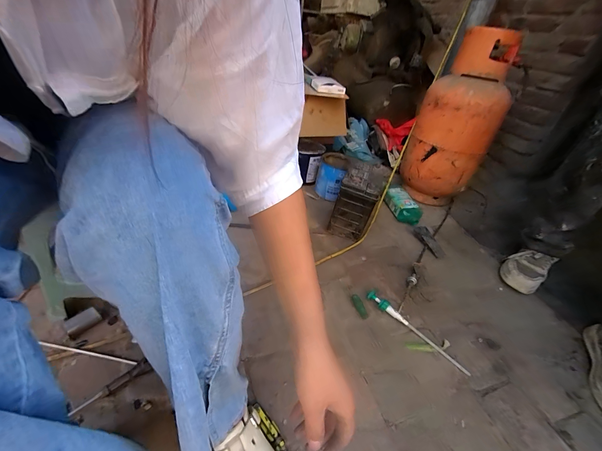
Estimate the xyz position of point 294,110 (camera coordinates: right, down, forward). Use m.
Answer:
(-0.007, -0.118, 0.277)

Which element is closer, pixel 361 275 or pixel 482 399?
pixel 482 399

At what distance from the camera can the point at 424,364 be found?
64.7 cm

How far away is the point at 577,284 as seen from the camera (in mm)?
879

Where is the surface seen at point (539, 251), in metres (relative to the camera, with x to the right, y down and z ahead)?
(0.795, 0.087, 0.898)

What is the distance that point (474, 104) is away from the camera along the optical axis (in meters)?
1.00

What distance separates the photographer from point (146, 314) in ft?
0.76

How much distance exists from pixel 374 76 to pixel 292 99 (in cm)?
160.6

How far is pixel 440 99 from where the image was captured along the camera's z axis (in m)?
1.10

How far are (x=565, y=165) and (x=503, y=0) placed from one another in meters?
0.98

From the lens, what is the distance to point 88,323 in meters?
0.58

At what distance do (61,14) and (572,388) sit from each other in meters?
1.05

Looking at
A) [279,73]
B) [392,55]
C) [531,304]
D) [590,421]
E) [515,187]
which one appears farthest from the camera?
[392,55]

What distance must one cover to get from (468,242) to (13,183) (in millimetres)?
1265

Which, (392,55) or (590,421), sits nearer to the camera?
(590,421)

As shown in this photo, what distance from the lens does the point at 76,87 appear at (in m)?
0.22

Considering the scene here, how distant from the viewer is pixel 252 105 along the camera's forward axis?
25.4 cm

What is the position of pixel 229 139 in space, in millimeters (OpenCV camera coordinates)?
(-71, -85, 269)

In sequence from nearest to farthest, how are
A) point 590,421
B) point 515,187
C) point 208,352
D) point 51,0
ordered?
point 51,0
point 208,352
point 590,421
point 515,187

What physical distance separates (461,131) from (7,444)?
130.5 centimetres

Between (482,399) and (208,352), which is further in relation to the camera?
(482,399)

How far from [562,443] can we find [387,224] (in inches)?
29.94

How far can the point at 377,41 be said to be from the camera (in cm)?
161.7
